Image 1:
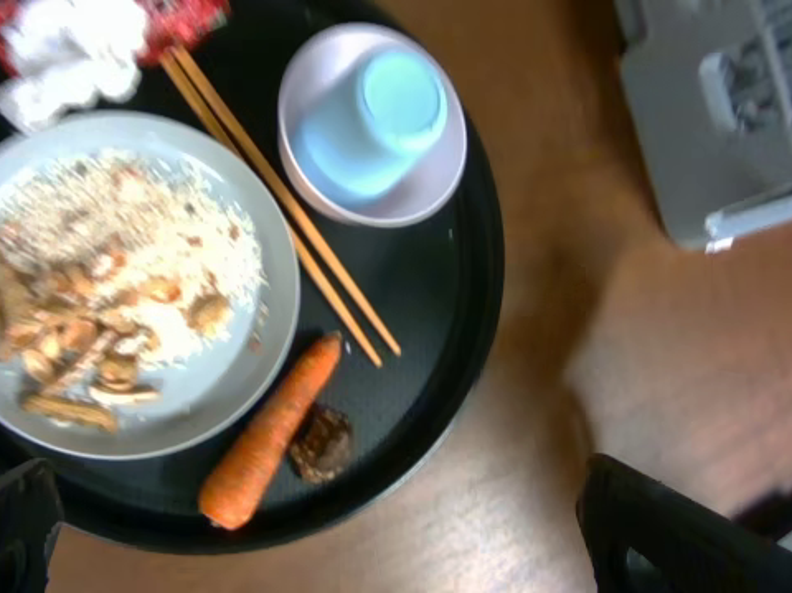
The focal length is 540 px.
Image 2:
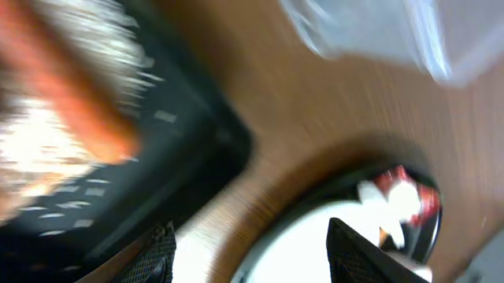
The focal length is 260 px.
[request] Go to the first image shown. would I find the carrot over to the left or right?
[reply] left
